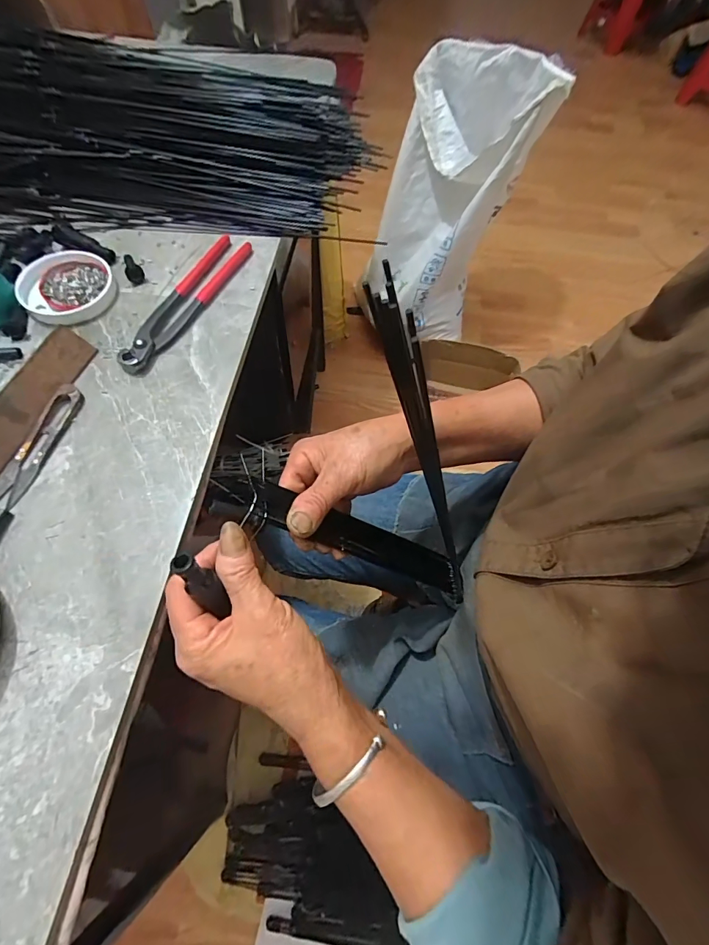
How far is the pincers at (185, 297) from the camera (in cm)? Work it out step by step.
Edges: (248, 241), (126, 373)
Actual size: about 18.2 cm
Size in the image = sqrt((248 - 126)^2 + (373 - 241)^2) = 180 px
Focal length: about 410 px
Depth = focal length * actual size / size in the image = 410 * 18.2 / 180 = 41.5 cm
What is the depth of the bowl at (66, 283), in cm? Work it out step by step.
Edges: (14, 288), (118, 288)
Actual size: about 10.7 cm
Size in the image = 118 - 14 = 104 px
Depth = focal length * actual size / size in the image = 410 * 10.7 / 104 = 42.2 cm
